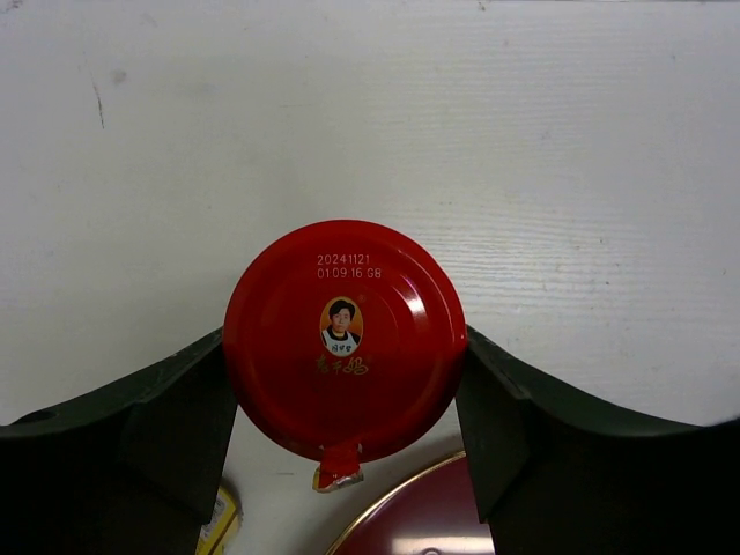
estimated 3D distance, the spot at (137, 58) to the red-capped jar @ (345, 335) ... 0.234 m.
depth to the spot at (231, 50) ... 0.257 m.
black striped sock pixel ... Not in view.
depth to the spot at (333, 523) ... 0.251 m.
